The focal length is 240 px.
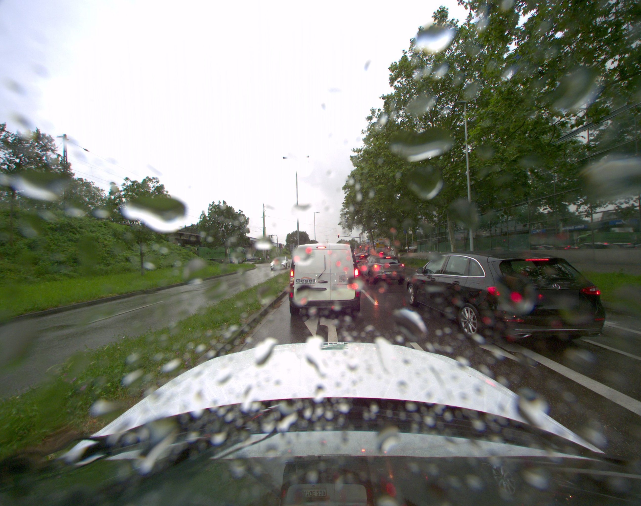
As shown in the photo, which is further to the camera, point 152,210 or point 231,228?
point 231,228

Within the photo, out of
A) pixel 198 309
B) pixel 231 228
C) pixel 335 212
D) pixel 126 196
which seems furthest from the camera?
pixel 231 228

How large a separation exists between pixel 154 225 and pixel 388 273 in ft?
62.2

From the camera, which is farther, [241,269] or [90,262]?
[241,269]

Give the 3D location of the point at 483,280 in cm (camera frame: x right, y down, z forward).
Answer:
(259, 46, 392)

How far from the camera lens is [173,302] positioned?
362 inches

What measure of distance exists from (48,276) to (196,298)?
459 inches

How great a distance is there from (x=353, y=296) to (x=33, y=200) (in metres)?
79.1

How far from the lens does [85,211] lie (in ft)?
194

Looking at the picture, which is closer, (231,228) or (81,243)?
(81,243)

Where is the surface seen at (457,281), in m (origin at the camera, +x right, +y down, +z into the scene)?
(2.54, 0.56, 4.61)

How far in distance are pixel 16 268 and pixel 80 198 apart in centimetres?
6476

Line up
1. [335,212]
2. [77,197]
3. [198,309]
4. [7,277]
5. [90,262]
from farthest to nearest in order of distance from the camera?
[77,197]
[90,262]
[7,277]
[198,309]
[335,212]

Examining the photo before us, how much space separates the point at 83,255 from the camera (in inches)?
738

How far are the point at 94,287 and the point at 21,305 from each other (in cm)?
439

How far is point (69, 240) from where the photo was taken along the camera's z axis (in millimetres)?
20276

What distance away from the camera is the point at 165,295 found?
578 inches

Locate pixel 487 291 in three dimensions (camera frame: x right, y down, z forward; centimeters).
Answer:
(256, 61, 377)

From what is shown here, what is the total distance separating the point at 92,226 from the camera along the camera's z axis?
25308mm

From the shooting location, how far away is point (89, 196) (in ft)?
210

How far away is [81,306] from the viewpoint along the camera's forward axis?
9.32 meters

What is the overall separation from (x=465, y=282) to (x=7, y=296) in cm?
1655

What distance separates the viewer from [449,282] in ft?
15.5
